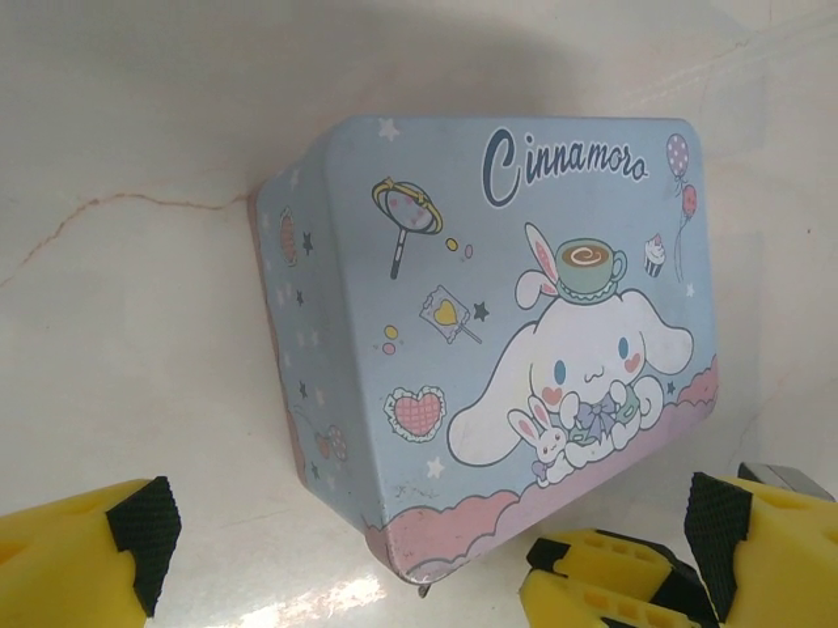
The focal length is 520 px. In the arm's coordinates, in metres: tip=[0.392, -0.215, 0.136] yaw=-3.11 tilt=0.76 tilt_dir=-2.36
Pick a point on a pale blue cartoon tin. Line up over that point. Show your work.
Pale blue cartoon tin: pixel (490, 291)
Where the gripper would land: (252, 415)
Gap right in the image ~ 0.047 m
Gap up in the image ~ 0.042 m
Image right, in the arm's axes = (cos(yaw), sin(yaw)) = (cos(-3.11), sin(-3.11)) = (-1.000, -0.032)
Image up, in the arm's axes = (-sin(yaw), cos(yaw)) = (0.032, -1.000)
Move = gap right * image right + gap up * image up = 0.047 * (-1.000, -0.032) + 0.042 * (0.032, -1.000) = (-0.046, -0.044) m
Target = tip + move = (0.392, -0.215) + (-0.046, -0.044) = (0.346, -0.259) m
Distance to move = sqrt((-0.046)**2 + (-0.044)**2) = 0.064 m
Lined up before moving (within 0.02 m)? 0.064 >= 0.02, so no
